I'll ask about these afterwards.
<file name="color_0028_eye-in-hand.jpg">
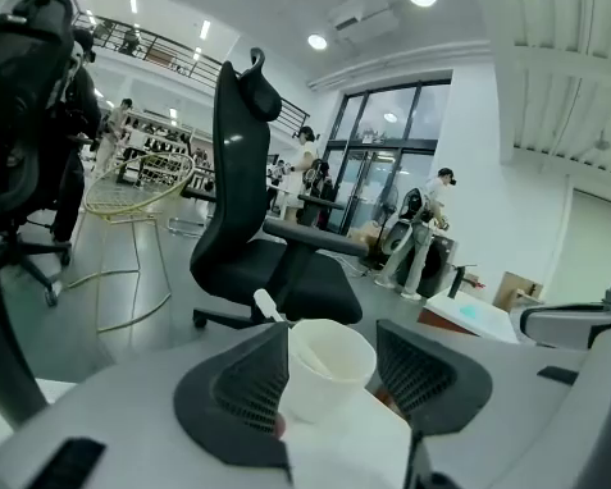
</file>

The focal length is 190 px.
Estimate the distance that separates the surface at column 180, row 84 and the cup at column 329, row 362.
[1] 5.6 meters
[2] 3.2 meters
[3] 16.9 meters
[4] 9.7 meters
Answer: 1
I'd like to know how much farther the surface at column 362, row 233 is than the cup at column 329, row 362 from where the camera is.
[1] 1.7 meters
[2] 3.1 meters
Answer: 2
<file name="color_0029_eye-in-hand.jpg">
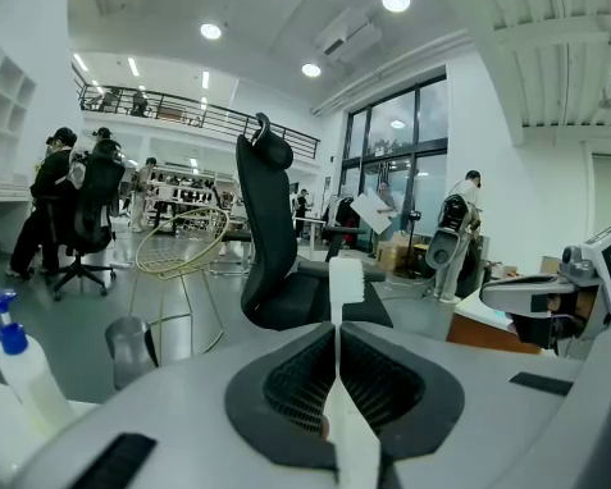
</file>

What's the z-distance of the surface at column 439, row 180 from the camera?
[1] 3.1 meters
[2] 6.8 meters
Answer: 1
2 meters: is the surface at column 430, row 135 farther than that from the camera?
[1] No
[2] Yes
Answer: 2
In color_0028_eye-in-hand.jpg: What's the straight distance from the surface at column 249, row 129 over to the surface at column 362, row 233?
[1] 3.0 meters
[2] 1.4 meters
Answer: 1
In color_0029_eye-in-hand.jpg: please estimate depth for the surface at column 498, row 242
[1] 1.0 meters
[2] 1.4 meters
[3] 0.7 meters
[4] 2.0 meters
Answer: 4
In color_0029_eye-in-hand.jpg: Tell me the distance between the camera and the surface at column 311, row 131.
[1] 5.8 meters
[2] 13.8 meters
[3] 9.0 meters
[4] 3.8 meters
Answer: 1
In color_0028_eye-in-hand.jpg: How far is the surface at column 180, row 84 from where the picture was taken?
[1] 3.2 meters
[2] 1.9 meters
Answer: 1
